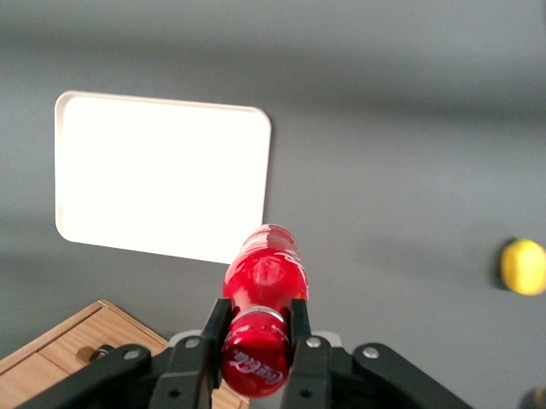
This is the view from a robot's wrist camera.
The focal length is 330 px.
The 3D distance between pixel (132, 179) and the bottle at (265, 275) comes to 18.5 in.
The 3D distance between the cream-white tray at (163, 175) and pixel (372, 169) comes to 13.6 in.
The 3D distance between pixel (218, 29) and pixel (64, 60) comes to 10.5 in.
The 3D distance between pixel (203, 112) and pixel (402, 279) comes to 16.8 in.
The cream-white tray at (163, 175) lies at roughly 21.8 in from the camera.
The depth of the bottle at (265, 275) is 6.6 in.
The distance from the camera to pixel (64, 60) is 21.2 in.
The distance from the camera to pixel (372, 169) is 20.4 in.
